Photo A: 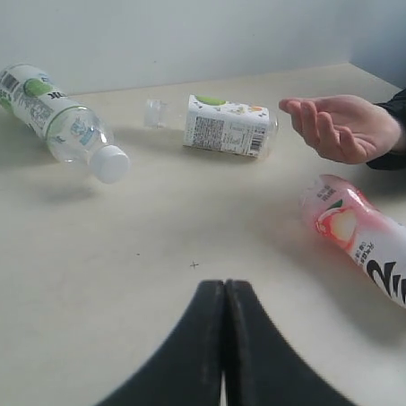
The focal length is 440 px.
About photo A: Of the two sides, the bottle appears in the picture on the left.
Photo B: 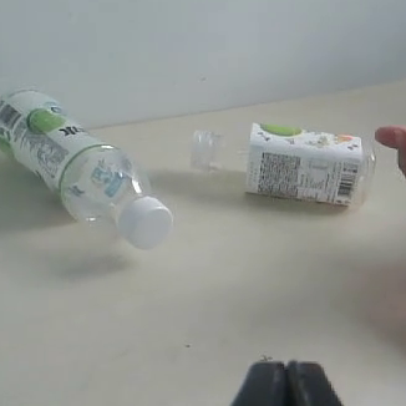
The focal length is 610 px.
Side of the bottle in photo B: left.
